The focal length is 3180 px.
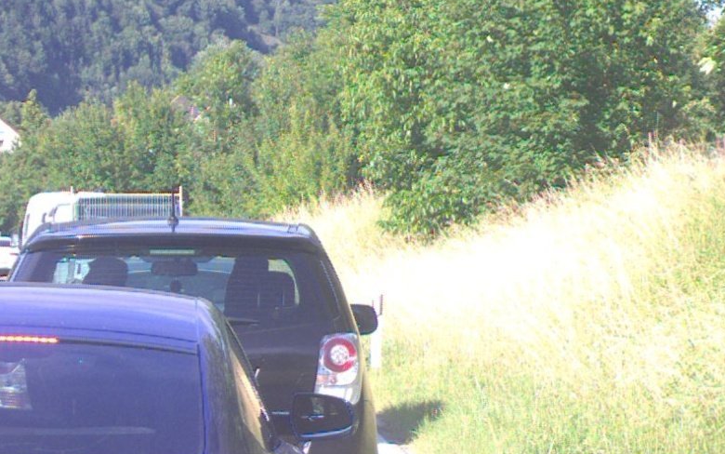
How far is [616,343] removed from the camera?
95.8 ft

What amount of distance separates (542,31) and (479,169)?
343 cm

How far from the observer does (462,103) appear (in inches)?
2496

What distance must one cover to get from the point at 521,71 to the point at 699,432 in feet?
123

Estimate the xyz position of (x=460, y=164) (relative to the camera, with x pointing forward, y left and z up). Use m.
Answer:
(65.45, -2.01, 1.27)

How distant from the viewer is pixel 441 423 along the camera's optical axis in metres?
25.3

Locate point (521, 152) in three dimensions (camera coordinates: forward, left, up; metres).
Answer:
(57.65, -2.88, 1.35)

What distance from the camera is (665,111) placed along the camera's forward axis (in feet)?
210

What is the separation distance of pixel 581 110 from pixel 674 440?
37.8 m

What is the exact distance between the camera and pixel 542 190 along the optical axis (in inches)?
2280

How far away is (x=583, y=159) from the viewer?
57245mm

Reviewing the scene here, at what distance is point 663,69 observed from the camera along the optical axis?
190 feet

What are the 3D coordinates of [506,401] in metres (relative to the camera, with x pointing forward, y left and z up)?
(25.81, -1.16, -1.40)

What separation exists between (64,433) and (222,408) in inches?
15.4

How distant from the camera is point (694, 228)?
43.8 metres

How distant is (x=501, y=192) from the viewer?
191 feet
